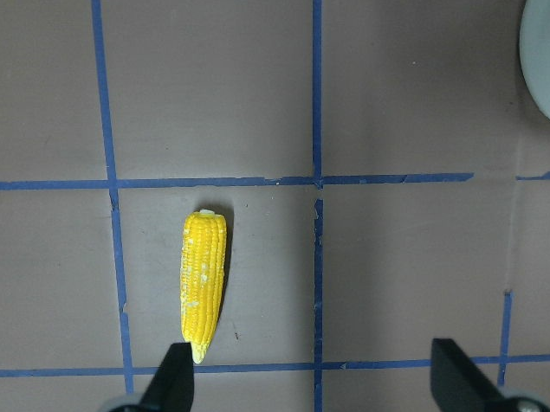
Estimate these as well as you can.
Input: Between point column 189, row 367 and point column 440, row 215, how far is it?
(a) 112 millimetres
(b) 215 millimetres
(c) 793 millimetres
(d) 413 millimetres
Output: (d)
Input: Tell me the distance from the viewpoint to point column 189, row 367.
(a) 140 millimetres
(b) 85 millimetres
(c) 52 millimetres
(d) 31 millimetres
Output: (a)
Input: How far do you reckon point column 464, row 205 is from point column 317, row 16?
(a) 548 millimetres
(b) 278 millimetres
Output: (b)
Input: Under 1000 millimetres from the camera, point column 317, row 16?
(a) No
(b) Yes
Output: (b)
